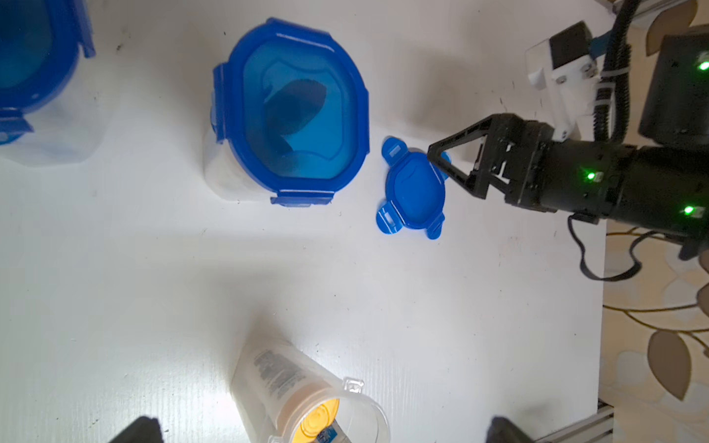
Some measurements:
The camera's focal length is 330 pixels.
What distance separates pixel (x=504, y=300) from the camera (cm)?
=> 49.6 cm
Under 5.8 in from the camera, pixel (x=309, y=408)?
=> nope
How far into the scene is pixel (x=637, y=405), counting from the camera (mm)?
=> 651 mm
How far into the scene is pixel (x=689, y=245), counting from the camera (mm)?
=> 266 mm
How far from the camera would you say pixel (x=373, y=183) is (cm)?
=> 37.6 cm
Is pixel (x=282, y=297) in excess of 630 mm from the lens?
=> nope
